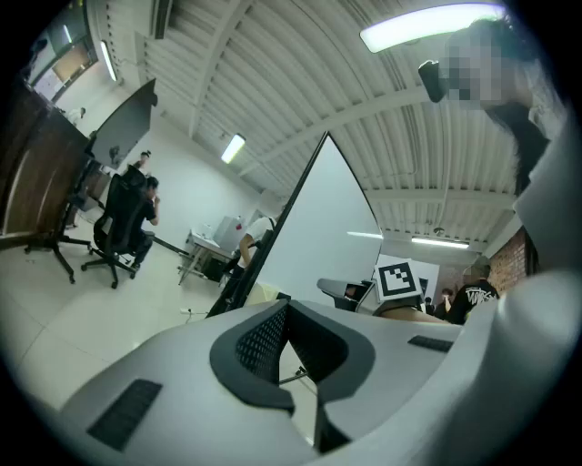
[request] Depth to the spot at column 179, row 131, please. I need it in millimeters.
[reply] Approximately 2390 mm.
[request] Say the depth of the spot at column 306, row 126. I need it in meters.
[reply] About 1.833 m from the camera.
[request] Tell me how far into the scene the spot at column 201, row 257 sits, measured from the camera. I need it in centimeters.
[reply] Estimated at 268.2 cm.
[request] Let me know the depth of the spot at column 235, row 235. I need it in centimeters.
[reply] It's about 353.9 cm away.
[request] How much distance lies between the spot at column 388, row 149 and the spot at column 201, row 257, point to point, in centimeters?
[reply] They're about 396.6 cm apart.
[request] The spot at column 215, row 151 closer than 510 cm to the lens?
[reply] Yes.
